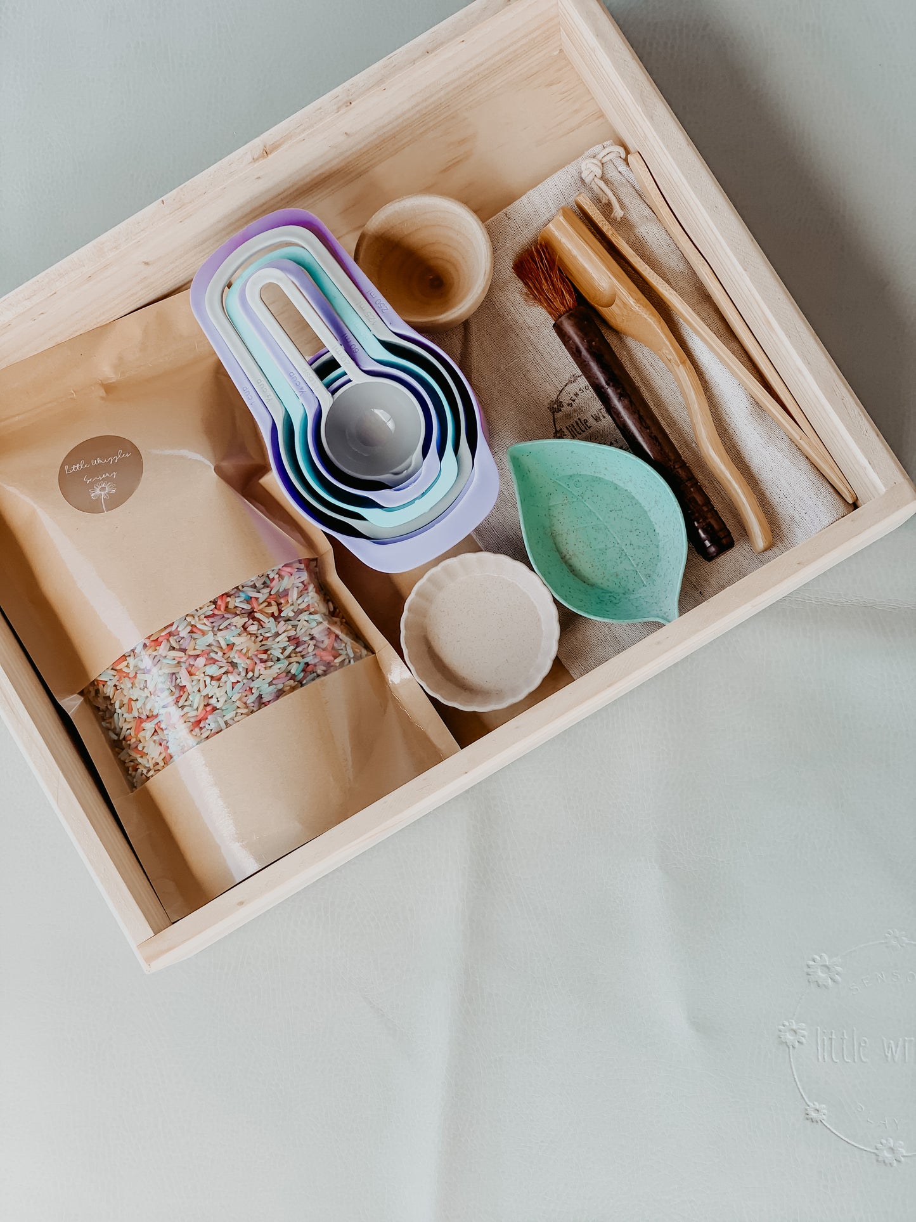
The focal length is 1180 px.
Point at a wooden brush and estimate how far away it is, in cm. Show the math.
Pixel: (619, 394)
Edge pixels: (527, 250), (722, 550)
Span in the image = sqrt((722 - 527)**2 + (550 - 250)**2) = 358 px
Actual span ~ 15.5 cm
Depth = focal length * actual span / span in the image = 1180 * 15.5 / 358 = 51.1 cm
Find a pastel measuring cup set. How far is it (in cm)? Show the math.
Pixel: (347, 397)
Edge pixels: (237, 234), (449, 546)
Span in the image = sqrt((449 - 237)**2 + (546 - 234)**2) = 377 px
Actual span ~ 15.4 cm
Depth = focal length * actual span / span in the image = 1180 * 15.4 / 377 = 48.2 cm
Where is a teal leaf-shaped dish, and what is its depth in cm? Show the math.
Pixel: (599, 529)
Edge pixels: (529, 441), (673, 617)
Span in the image = sqrt((673 - 529)**2 + (617 - 441)**2) = 227 px
Actual span ~ 10.0 cm
Depth = focal length * actual span / span in the image = 1180 * 10.0 / 227 = 52.0 cm
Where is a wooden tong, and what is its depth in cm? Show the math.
Pixel: (660, 341)
Edge pixels: (560, 212), (772, 541)
Span in the image = sqrt((772 - 560)**2 + (541 - 212)**2) = 391 px
Actual span ~ 16.7 cm
Depth = focal length * actual span / span in the image = 1180 * 16.7 / 391 = 50.4 cm
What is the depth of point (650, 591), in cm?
50.7
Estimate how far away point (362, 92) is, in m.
0.482
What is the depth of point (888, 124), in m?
0.538
